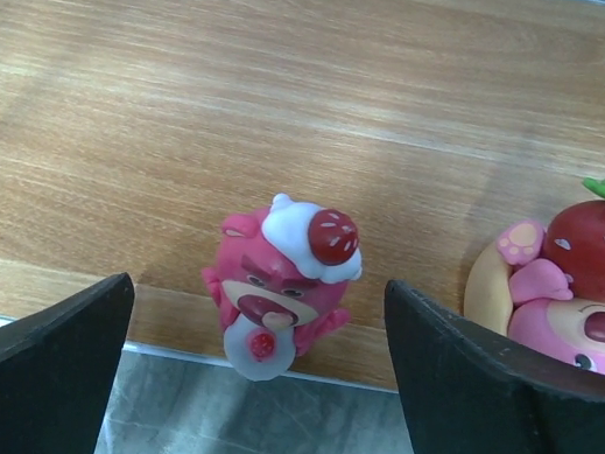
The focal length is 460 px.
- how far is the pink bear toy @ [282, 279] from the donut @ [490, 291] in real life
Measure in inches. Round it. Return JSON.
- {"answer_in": 3}
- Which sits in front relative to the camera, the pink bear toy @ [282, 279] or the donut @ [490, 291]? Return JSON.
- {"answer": "pink bear toy"}
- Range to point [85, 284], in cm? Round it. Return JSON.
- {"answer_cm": 16}
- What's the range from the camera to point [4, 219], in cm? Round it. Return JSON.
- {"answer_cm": 16}
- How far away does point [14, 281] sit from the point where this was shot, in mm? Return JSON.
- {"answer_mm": 155}
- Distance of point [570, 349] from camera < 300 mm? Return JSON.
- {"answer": true}
